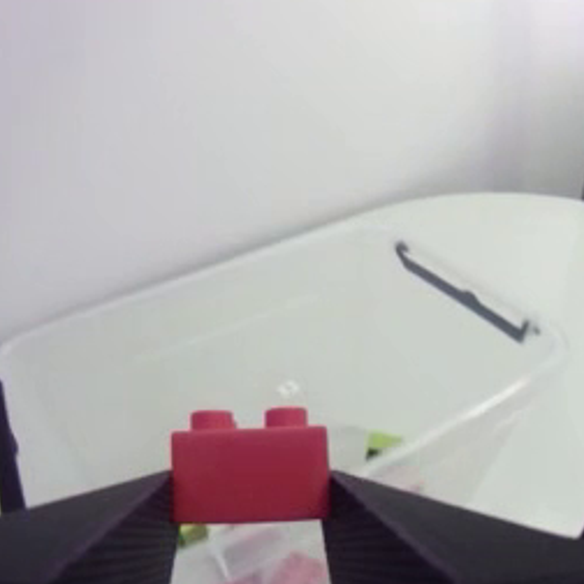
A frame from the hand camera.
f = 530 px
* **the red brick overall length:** 3.2 centimetres
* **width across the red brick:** 1.9 centimetres
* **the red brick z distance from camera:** 10.4 centimetres
